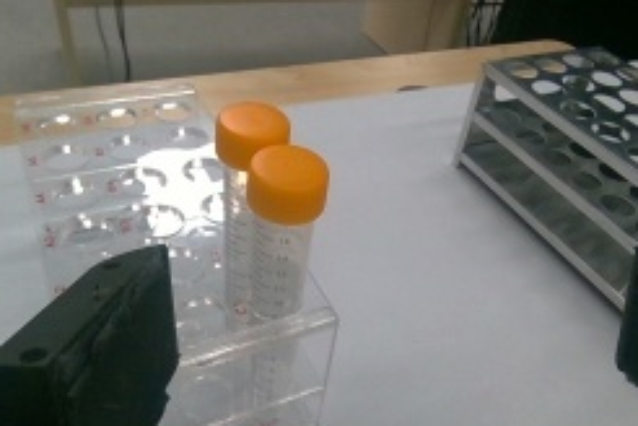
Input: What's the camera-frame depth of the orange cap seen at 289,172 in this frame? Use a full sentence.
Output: The camera is separated from the orange cap seen at 289,172 by 14.1 centimetres.
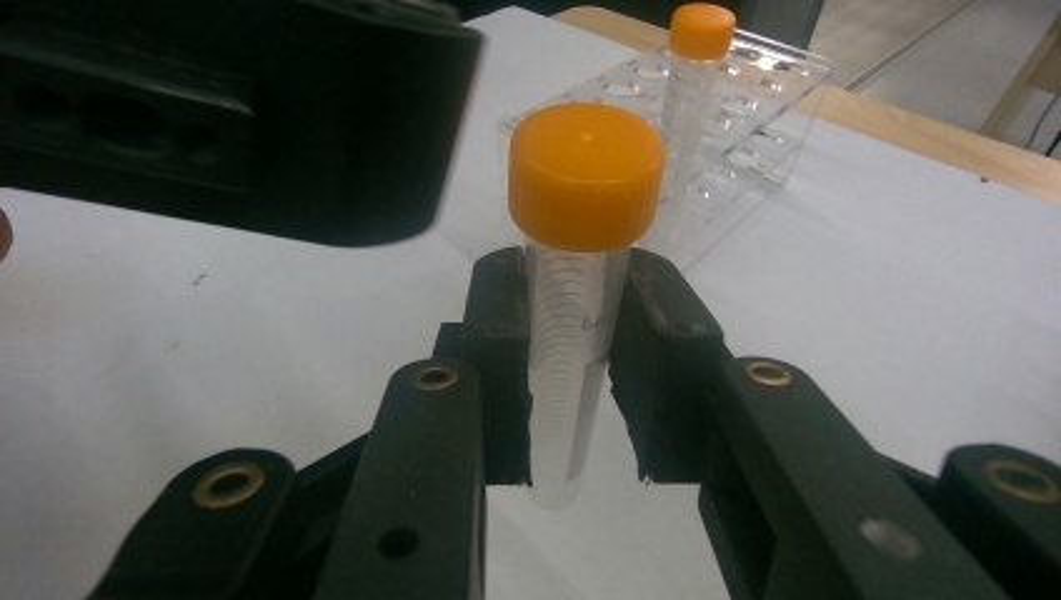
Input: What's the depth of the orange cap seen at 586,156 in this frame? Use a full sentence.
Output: The camera is separated from the orange cap seen at 586,156 by 6.3 centimetres.
